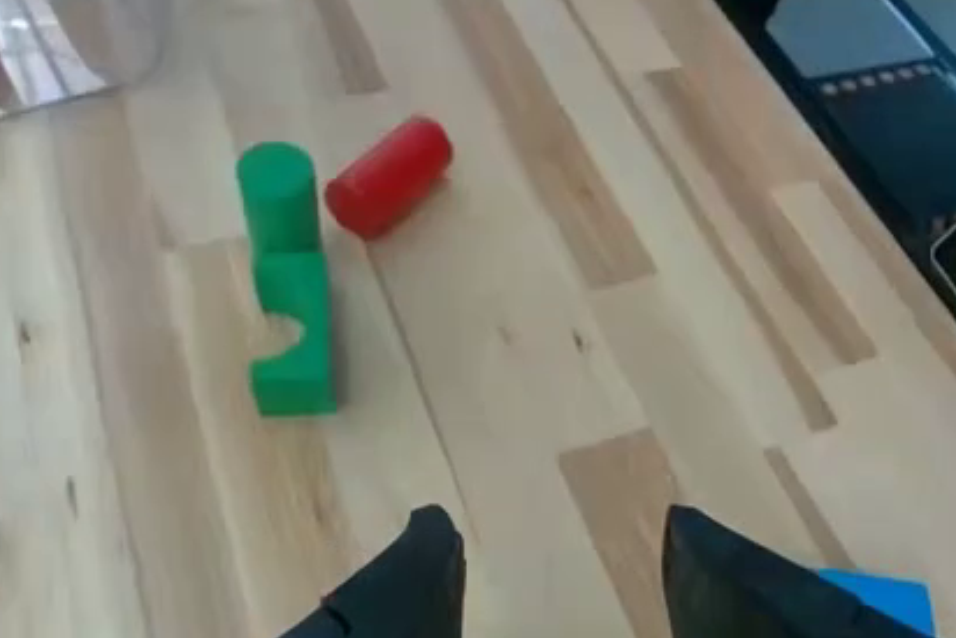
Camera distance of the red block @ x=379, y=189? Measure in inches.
13.2 inches

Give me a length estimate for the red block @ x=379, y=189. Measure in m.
0.065 meters

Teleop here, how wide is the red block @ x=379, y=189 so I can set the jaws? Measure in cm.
3.1 centimeters

